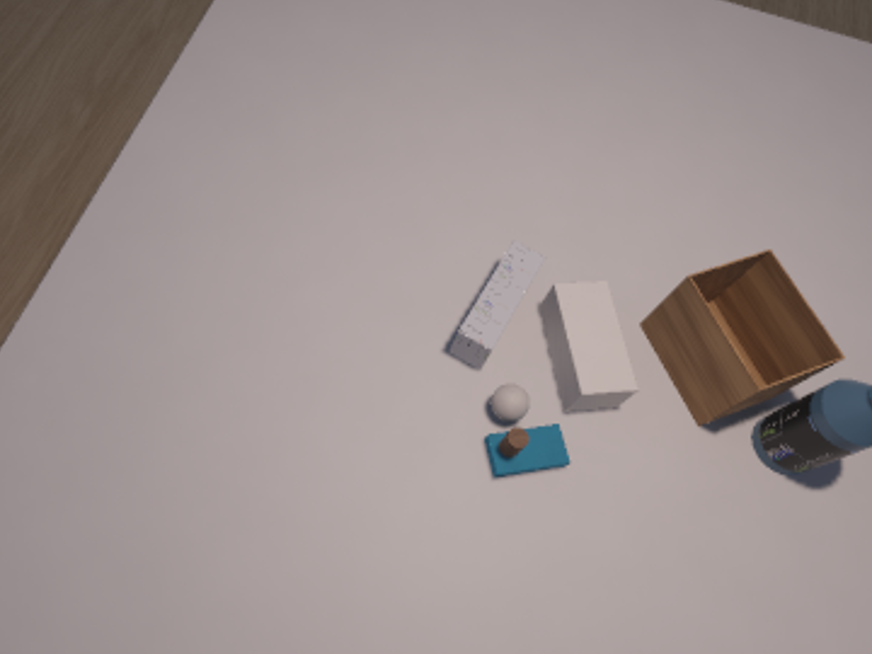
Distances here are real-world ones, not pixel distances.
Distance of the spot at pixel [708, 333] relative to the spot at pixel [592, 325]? about 4.4 inches
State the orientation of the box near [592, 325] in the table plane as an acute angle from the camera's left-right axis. about 81 deg
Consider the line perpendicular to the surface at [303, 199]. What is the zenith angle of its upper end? about 0 deg
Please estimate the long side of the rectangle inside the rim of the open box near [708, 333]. about 5.0 inches
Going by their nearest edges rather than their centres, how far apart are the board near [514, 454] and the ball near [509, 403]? about 0.3 inches
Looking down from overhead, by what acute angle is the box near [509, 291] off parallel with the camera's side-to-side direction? about 61 deg
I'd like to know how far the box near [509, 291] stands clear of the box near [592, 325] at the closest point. about 0.9 inches
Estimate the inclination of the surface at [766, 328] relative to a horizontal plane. about 90 deg
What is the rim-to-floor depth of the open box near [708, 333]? about 4.3 inches
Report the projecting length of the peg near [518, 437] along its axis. about 1.3 inches
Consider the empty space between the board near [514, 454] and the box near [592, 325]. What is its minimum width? about 0.9 inches
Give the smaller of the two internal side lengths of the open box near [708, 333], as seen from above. about 3.9 inches
